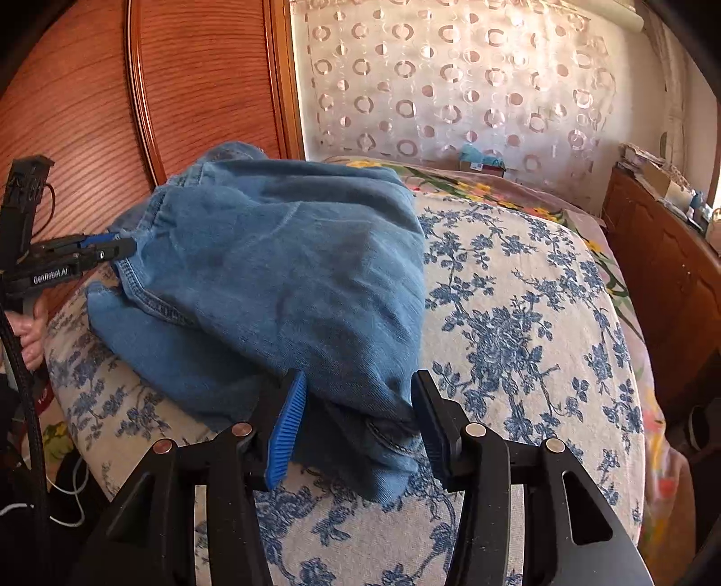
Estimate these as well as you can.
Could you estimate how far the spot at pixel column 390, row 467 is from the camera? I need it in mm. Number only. 112
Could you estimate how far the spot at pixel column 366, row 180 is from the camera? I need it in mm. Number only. 274
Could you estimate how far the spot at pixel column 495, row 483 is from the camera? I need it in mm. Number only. 53
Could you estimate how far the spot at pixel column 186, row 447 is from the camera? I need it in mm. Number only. 69
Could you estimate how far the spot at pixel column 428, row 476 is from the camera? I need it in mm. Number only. 125
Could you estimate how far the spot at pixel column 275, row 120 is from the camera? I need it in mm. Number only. 1039
